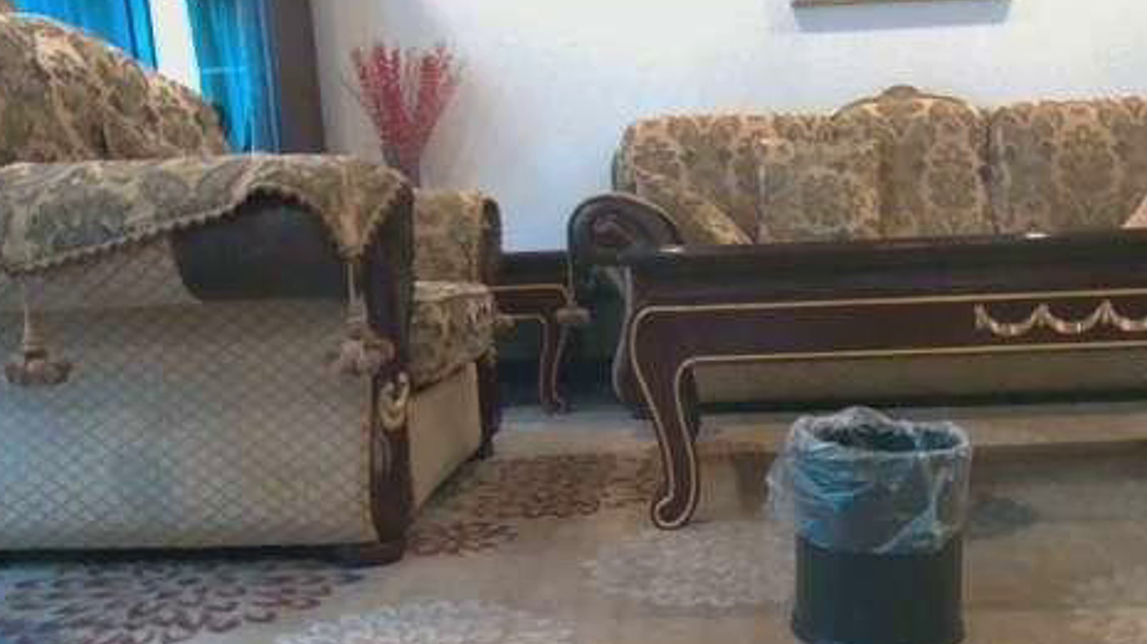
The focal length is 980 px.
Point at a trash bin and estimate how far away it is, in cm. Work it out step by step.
Location: (869, 489)
Endpoints: (795, 530), (960, 537)
Size in the image = √((960 − 795)² + (537 − 530)²) = 165 px
Physical size ≈ 20.1 cm
Depth = focal length × physical size ÷ size in the image = 980 × 20.1 ÷ 165 = 119.4 cm
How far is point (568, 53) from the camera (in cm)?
360.4
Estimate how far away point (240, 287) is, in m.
1.44
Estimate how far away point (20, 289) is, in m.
1.43
